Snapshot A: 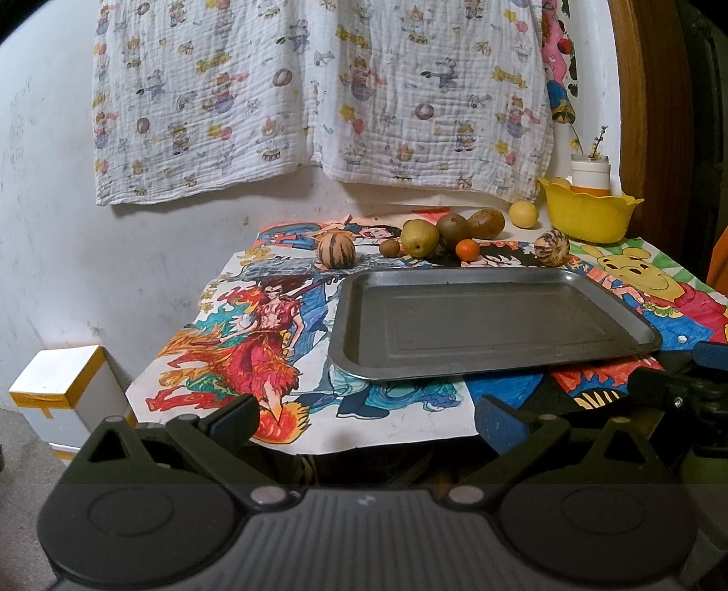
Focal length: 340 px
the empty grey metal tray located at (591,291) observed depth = 13.1 inches
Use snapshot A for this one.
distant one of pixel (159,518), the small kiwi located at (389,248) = the small kiwi located at (389,248)
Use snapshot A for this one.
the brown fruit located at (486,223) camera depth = 20.5 inches
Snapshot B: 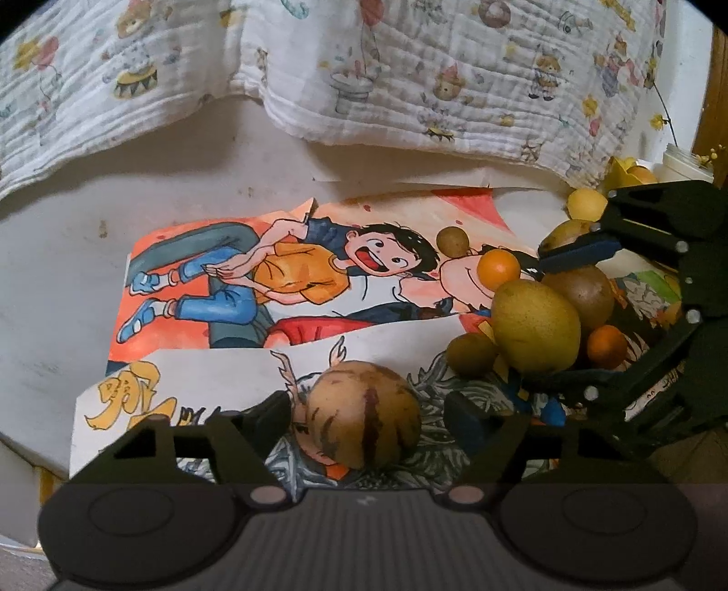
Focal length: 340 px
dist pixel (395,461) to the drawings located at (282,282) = 6.1 inches
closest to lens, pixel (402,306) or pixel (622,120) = pixel (402,306)
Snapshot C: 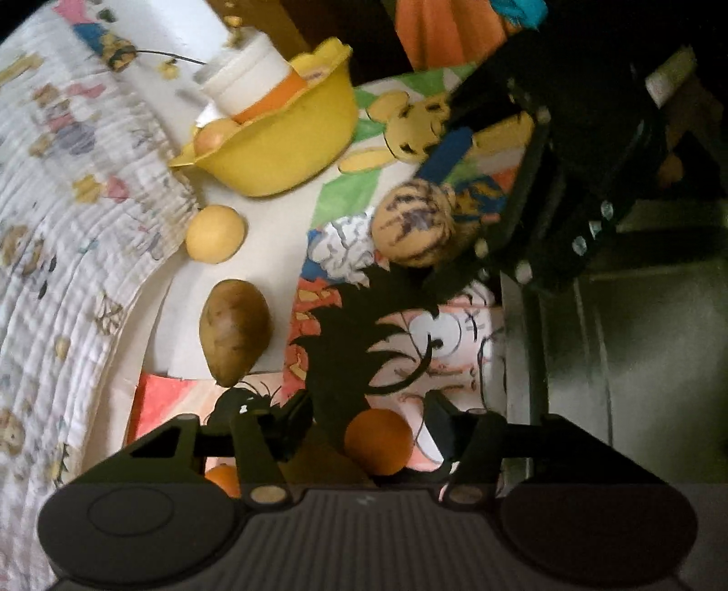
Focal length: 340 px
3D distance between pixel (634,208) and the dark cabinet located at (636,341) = 3.5 inches
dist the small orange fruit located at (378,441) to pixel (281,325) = 5.1 inches
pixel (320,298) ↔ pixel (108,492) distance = 7.7 inches
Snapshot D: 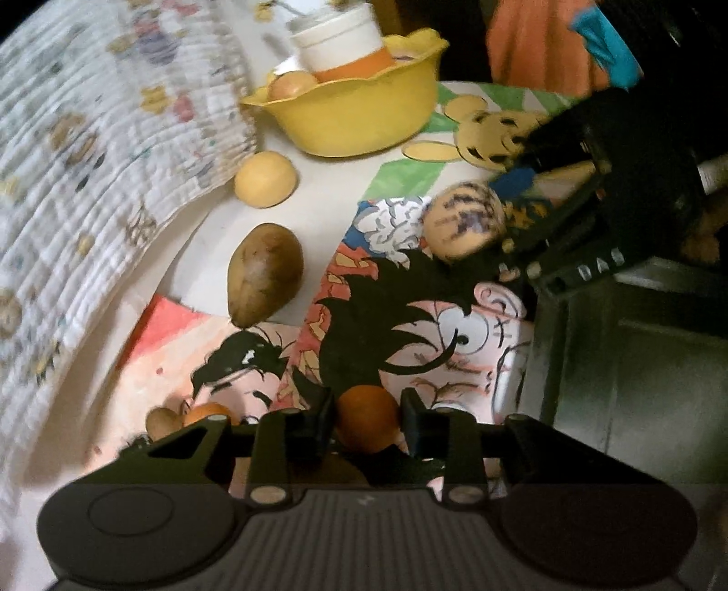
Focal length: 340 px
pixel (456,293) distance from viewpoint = 8.0 inches
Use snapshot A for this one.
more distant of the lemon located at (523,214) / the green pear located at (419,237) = the lemon
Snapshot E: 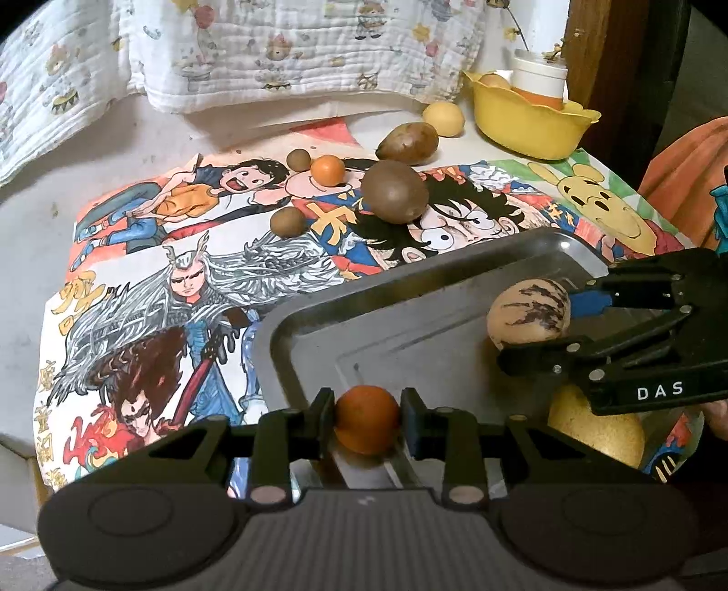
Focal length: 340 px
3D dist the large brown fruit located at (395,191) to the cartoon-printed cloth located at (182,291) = 7.3 inches
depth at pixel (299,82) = 12.6 inches
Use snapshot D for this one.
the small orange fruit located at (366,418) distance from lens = 5.7 inches
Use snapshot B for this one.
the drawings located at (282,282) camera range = 9.4 inches
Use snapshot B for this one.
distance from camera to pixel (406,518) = 2.0 inches
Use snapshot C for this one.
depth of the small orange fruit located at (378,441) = 5.7 inches
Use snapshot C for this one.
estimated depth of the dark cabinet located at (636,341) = 5.2 inches
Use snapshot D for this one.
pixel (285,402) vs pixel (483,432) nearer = pixel (483,432)
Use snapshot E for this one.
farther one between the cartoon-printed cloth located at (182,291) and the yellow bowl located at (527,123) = the yellow bowl
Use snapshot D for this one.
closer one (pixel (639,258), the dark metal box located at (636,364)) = pixel (639,258)
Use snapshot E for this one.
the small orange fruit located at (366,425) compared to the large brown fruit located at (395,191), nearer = the small orange fruit
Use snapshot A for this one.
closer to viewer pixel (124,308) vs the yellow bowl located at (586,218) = the yellow bowl located at (586,218)
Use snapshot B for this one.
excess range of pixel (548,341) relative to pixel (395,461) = 1.4 inches
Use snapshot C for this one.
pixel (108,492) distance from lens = 1.8 inches
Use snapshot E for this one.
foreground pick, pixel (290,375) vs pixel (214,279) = pixel (290,375)
